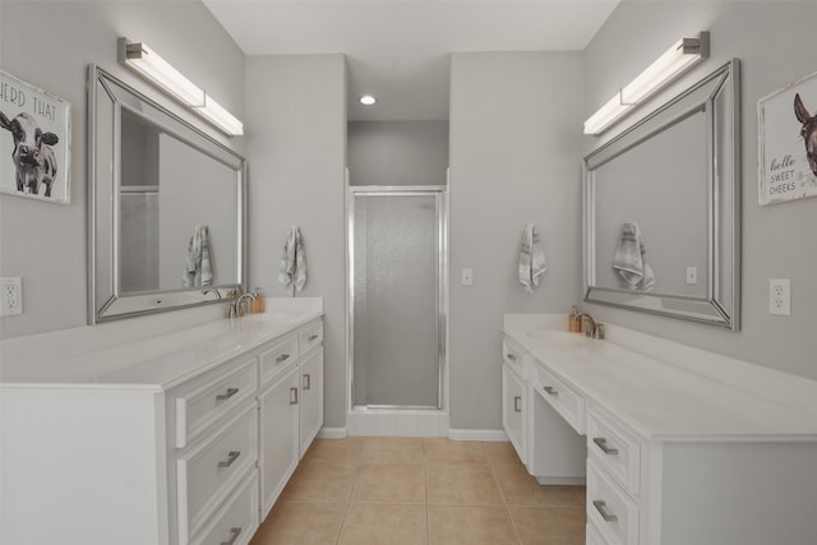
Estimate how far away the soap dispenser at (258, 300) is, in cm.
267.6
